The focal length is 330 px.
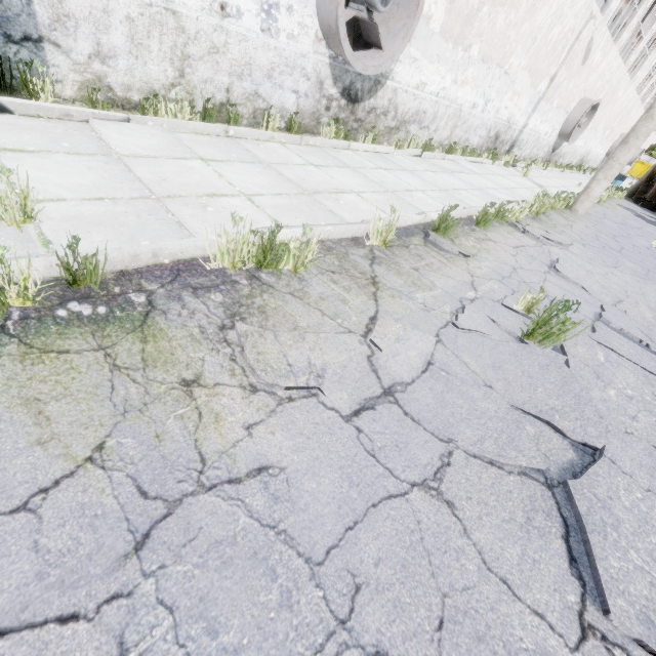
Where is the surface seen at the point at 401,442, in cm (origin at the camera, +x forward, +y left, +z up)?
(194, -43, -68)

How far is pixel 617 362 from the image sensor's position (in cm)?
334

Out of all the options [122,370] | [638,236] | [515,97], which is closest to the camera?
[122,370]

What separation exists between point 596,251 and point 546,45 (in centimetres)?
926

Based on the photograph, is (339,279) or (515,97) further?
(515,97)

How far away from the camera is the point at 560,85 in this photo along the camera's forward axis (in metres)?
14.1

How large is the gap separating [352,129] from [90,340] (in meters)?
8.01

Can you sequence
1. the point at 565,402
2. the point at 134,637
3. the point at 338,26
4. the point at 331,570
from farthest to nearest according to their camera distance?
the point at 338,26
the point at 565,402
the point at 331,570
the point at 134,637

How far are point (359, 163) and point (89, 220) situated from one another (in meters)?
5.36

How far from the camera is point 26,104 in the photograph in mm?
3619

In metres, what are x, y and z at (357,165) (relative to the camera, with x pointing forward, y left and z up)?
(6.47, -0.58, 3.20)

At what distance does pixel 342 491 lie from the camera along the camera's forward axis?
1.62 meters

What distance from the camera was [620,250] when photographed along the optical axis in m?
8.00

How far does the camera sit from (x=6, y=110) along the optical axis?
141 inches

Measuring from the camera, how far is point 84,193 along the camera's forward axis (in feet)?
9.48

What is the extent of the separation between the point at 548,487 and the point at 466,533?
29.9 inches

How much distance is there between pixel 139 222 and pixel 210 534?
2545 millimetres

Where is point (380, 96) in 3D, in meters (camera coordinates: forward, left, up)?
(7.85, -1.26, 5.53)

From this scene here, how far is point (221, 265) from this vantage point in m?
2.67

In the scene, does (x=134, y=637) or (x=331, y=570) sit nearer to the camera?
(x=134, y=637)

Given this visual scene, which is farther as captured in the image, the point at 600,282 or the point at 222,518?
the point at 600,282

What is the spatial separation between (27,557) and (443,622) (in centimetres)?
158

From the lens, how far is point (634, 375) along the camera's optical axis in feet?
11.0
